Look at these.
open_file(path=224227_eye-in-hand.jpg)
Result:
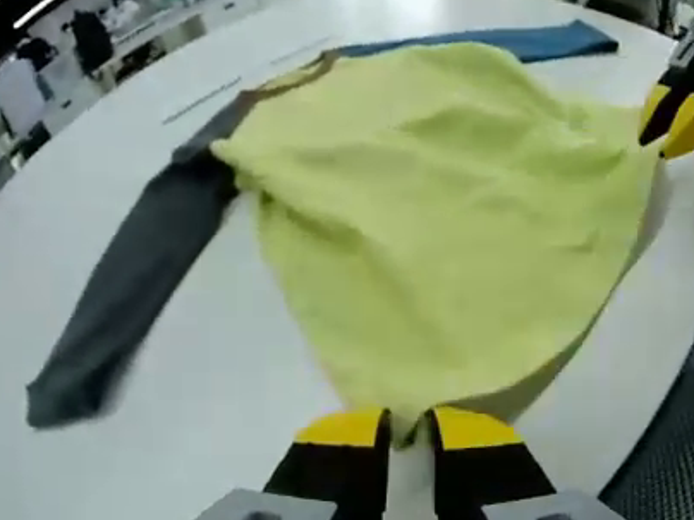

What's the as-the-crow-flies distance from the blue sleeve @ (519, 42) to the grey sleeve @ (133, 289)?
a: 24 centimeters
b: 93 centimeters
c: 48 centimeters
c: 48 centimeters
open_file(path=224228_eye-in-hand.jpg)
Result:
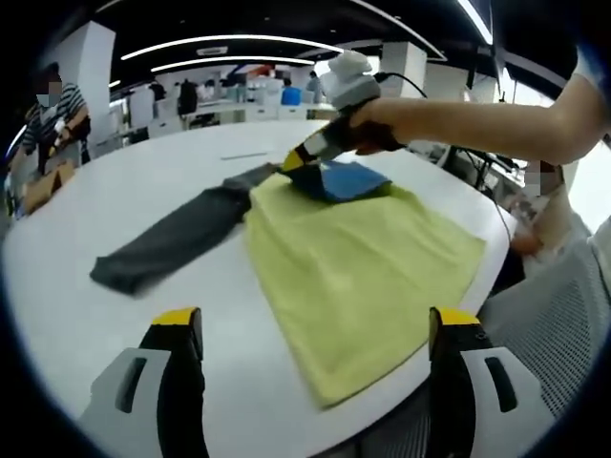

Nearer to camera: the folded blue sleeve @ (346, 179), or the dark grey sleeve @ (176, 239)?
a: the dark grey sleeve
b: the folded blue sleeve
a: the dark grey sleeve
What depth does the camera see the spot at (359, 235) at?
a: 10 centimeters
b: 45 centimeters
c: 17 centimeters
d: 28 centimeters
d: 28 centimeters
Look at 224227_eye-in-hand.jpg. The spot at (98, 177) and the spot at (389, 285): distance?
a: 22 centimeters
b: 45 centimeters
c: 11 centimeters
b: 45 centimeters
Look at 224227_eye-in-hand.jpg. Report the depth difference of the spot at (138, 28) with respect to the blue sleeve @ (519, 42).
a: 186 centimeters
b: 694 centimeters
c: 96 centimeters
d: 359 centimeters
d: 359 centimeters
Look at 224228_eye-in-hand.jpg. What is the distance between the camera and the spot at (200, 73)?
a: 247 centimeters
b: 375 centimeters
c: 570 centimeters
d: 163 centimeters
b: 375 centimeters
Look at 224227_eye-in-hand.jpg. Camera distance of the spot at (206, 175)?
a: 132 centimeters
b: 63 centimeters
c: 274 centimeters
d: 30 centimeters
d: 30 centimeters
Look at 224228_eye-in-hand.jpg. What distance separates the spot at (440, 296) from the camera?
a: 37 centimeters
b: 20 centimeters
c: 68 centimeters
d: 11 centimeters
b: 20 centimeters
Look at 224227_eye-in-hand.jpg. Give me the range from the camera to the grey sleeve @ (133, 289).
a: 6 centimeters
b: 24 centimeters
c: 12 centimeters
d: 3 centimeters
b: 24 centimeters
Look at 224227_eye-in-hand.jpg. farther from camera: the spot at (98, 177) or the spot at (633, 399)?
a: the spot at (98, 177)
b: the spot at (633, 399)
a: the spot at (98, 177)
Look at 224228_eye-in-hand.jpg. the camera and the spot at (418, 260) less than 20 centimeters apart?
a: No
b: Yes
a: No
